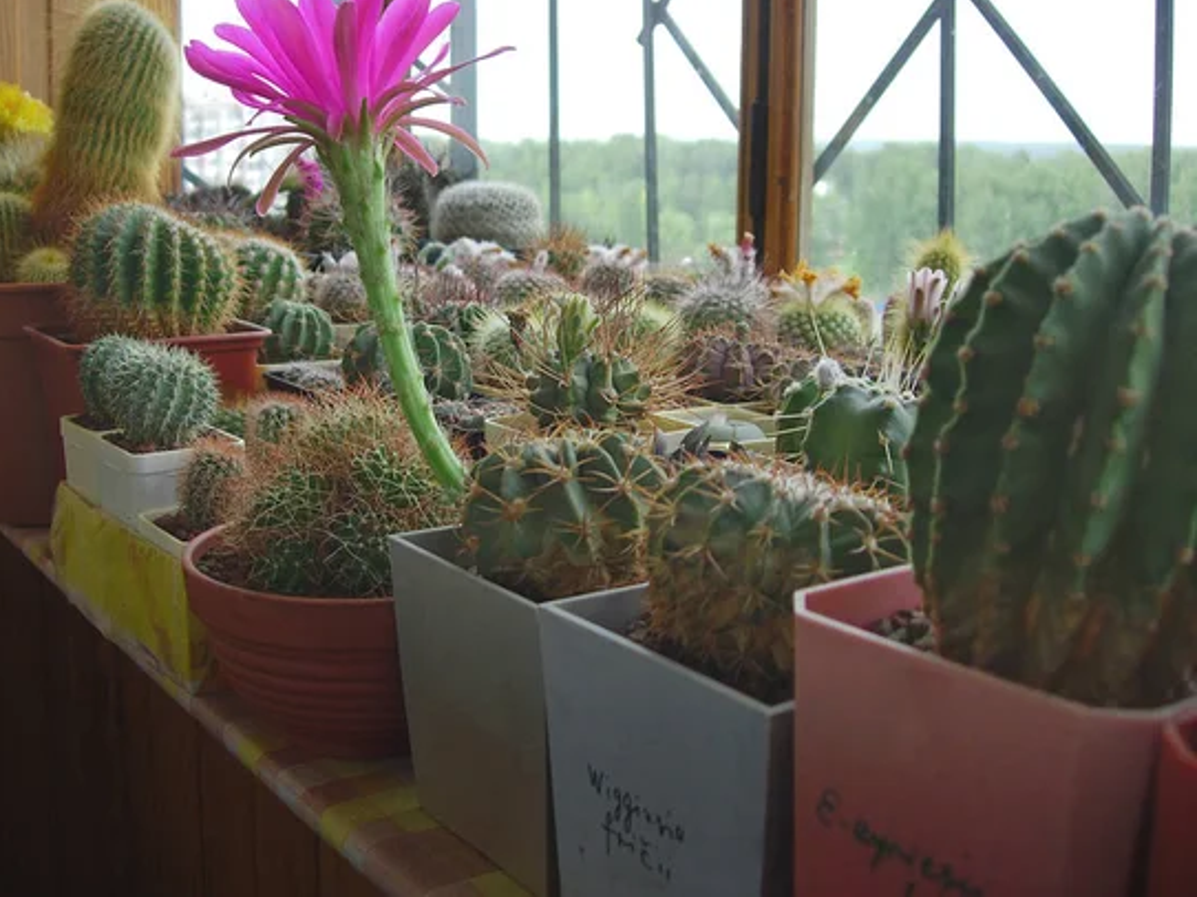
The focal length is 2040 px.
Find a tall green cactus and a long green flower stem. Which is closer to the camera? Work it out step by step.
Tall green cactus: pixel (109, 115), depth ≈ 105.5 cm
Long green flower stem: pixel (385, 299), depth ≈ 66.3 cm
Comparison: 66.3 < 105.5
Closer: long green flower stem
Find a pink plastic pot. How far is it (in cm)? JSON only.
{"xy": [206, 347], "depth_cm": 90.8}
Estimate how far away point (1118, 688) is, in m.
0.492
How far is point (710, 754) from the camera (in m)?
0.530
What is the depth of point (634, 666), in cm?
54.4
